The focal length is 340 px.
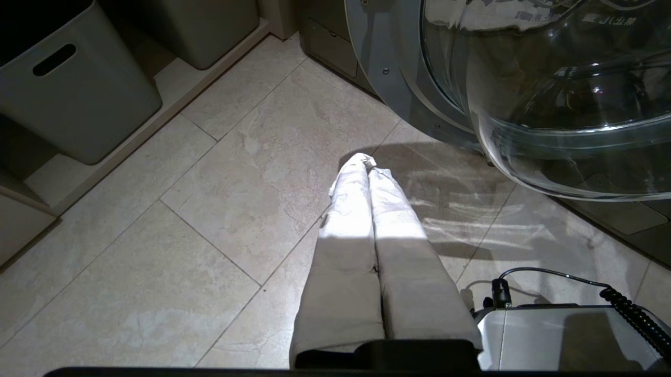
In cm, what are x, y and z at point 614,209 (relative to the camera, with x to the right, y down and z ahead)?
(61.0, 3.5, 73.5)

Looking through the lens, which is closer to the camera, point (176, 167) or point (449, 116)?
point (449, 116)

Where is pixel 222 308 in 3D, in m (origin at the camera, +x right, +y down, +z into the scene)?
(-0.243, 0.249, 0.737)

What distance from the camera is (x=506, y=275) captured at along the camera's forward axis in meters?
0.774

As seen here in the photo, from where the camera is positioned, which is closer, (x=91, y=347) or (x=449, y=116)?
(x=449, y=116)

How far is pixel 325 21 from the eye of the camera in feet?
2.718

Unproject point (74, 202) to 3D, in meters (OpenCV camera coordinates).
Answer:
(-0.624, 0.021, 0.812)

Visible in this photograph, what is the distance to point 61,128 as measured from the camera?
684 mm

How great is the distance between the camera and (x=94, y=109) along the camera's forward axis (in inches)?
28.07

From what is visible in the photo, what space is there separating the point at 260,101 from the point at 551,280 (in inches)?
33.61

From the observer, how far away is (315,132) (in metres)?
0.915

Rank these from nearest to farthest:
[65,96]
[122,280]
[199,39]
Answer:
[65,96], [122,280], [199,39]

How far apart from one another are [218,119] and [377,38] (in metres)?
0.663

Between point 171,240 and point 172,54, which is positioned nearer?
point 171,240

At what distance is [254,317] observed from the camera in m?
0.732

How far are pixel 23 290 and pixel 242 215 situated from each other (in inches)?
19.52

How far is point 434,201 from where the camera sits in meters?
0.843

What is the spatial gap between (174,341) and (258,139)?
0.510 m

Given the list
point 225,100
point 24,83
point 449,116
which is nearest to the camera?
point 449,116

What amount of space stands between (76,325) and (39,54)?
540 mm

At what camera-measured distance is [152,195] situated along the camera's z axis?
832mm

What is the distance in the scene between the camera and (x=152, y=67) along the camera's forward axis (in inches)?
36.99

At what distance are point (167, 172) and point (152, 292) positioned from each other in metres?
0.294
